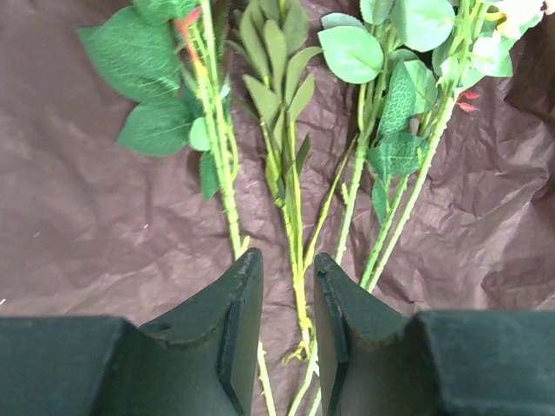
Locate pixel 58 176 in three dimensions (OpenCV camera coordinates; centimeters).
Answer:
(-11.5, -1.7, 20.1)

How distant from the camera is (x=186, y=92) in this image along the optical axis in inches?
8.34

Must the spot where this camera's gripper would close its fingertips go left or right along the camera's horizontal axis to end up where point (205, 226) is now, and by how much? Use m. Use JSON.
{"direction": "left", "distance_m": 0.049}

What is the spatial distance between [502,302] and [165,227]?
0.304 meters

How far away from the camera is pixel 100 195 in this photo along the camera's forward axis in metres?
0.212

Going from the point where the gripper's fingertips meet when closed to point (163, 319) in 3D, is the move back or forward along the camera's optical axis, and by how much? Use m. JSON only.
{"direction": "back", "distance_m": 0.071}

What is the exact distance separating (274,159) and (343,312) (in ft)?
0.509

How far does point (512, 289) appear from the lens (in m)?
0.325

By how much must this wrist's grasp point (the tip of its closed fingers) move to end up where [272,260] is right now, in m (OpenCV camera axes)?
(-0.007, 0.018, 0.118)

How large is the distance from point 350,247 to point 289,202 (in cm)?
7.3

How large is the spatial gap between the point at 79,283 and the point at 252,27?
16.8cm

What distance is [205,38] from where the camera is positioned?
0.190 metres

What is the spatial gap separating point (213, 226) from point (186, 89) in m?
0.085

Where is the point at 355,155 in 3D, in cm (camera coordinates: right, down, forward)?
(5.3, -3.5, 25.1)

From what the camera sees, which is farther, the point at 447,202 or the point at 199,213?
the point at 447,202

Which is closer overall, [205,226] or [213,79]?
[213,79]

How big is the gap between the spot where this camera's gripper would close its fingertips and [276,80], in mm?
105

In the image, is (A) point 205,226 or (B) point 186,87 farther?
(A) point 205,226

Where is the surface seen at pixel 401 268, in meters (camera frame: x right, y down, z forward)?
(0.107, 0.051, 0.316)

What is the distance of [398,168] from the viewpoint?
256mm

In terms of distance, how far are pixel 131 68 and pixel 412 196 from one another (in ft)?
0.630

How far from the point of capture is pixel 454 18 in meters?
0.204

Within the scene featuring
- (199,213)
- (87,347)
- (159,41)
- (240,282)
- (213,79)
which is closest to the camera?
(87,347)

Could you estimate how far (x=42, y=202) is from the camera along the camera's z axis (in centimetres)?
19.9

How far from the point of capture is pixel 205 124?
0.211 m

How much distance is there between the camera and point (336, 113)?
253 mm

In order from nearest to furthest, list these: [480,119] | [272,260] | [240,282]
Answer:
[240,282], [272,260], [480,119]
